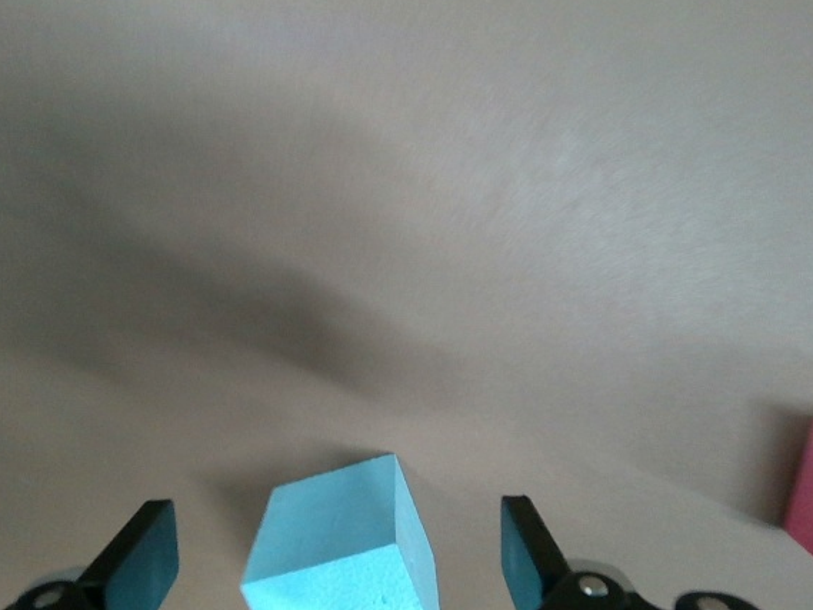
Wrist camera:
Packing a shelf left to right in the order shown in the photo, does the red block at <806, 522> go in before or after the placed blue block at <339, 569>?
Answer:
After.
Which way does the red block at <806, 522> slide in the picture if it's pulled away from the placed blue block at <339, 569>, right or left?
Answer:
Right.
